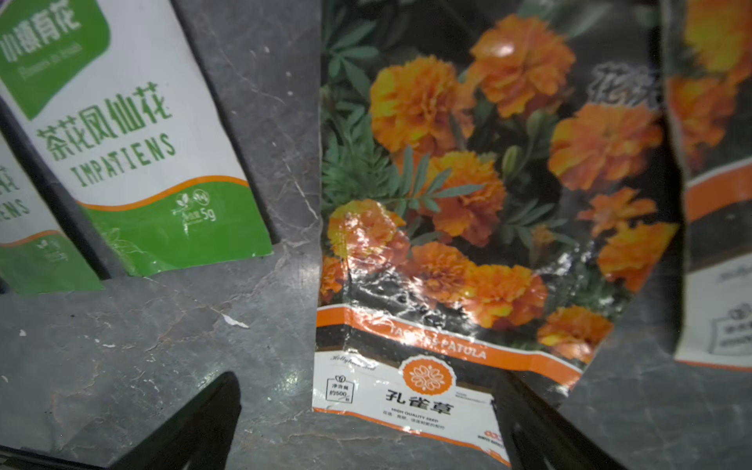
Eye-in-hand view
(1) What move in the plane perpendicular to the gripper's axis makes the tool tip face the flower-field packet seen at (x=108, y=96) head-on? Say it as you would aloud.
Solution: Left ten centimetres; up nine centimetres
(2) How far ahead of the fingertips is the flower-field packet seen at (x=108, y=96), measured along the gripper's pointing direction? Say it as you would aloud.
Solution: Five centimetres
